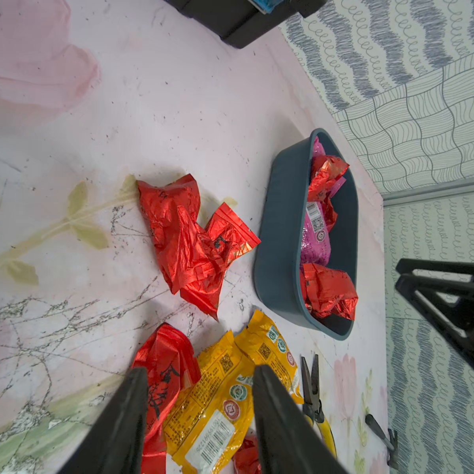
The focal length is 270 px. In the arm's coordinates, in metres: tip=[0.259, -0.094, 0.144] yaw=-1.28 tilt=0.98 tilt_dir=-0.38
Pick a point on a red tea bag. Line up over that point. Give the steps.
Red tea bag: pixel (164, 356)
Spot straight below the gripper: (78, 342)
Error right in the picture ≈ 0.058 m
Error up in the picture ≈ -0.013 m
Picture right, in the arm's axes = (cos(yaw), sin(yaw)) = (cos(-1.28), sin(-1.28)) = (0.287, -0.958)
Picture up, in the arm's axes = (-sin(yaw), cos(yaw)) = (0.958, 0.287)
Move = error right · picture right + error up · picture up = 0.058 · (0.287, -0.958) + (-0.013) · (0.958, 0.287) = (0.004, -0.059) m
Target = tip + move = (0.259, -0.094) + (0.004, -0.059) = (0.263, -0.153) m
Distance to move = √(0.004² + (-0.059)²) = 0.059 m
Lined up to begin with (within 0.02 m)? 0.059 ≥ 0.02, so no
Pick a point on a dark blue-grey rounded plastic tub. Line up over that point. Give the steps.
Dark blue-grey rounded plastic tub: pixel (277, 252)
Spot straight below the gripper: (78, 342)
Error right in the picture ≈ 0.194 m
Error up in the picture ≈ 0.074 m
Picture right, in the arm's axes = (cos(yaw), sin(yaw)) = (cos(-1.28), sin(-1.28)) = (0.287, -0.958)
Picture up, in the arm's axes = (-sin(yaw), cos(yaw)) = (0.958, 0.287)
Move = error right · picture right + error up · picture up = 0.194 · (0.287, -0.958) + 0.074 · (0.958, 0.287) = (0.127, -0.165) m
Target = tip + move = (0.259, -0.094) + (0.127, -0.165) = (0.386, -0.259) m
Distance to move = √(0.127² + (-0.165)²) = 0.208 m
Lined up to begin with (within 0.02 m)? 0.208 ≥ 0.02, so no
